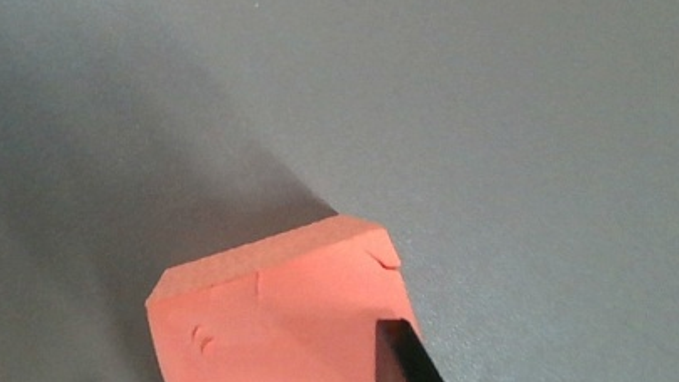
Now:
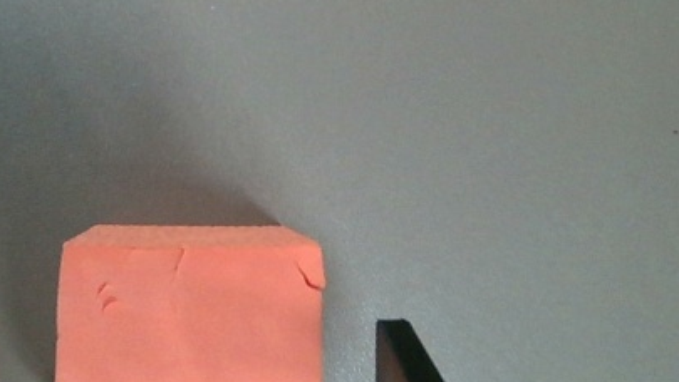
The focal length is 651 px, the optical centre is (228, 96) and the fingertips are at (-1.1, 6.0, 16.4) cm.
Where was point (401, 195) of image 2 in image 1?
[470, 159]
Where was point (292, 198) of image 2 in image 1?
[364, 178]
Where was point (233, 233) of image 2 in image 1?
[297, 238]
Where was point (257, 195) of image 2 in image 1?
[325, 182]
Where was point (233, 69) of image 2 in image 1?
[286, 62]
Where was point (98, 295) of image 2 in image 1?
[193, 341]
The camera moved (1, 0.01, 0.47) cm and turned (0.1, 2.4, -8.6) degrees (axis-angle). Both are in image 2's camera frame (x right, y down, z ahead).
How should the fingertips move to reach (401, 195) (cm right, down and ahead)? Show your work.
Same point in image 1: (470, 159)
Lens distortion: small
With the camera's turn undone = (470, 159) rotated by (-0.1, -2.4, 8.6) degrees = (428, 192)
Disparity in x = 428 - 401 = 27 px
Pixels from centre = 428 - 228 = 200 px
Depth = (focal length * move right - pixels from centre * move ahead) / disparity = (651 * 1 - 200 * 0.47) / 27 = (651 - 94) / 27 = 557 / 27 = 20.6 cm
Right of the camera = (x - centre x) * depth / focal length = (401 - 228) * 20.6 / 651 = 5.5 cm
Down from the camera = (y - centre y) * depth / focal length = (195 - 96) * 20.6 / 651 = 3.1 cm
From the fingertips = (right, down, depth) - fingertips = (5.5, 3.1, 20.6) - (-1.1, 6.0, 16.4) = (6.6, -2.9, 4.2) cm
Would closing now pinch that exact spot? no
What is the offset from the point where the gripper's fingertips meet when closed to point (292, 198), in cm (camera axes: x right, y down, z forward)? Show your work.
Same point in image 1: (364, 178)
Lens distortion: small
With the camera's turn undone = (364, 178) rotated by (-0.1, -2.4, 8.6) degrees = (322, 196)
Disparity in x = 322 - 292 = 30 px
Pixels from centre = 322 - 228 = 94 px
Depth = (focal length * move right - pixels from centre * move ahead) / disparity = (651 * 1 - 94 * 0.47) / 30 = (651 - 44.18) / 30 = 606.82 / 30 = 20.2 cm
Right of the camera = (x - centre x) * depth / focal length = (292 - 228) * 20.2 / 651 = 2.0 cm
Down from the camera = (y - centre y) * depth / focal length = (198 - 96) * 20.2 / 651 = 3.2 cm
From the fingertips = (right, down, depth) - fingertips = (2.0, 3.2, 20.2) - (-1.1, 6.0, 16.4) = (3.1, -2.8, 3.8) cm
Would closing now pinch that exact spot? no
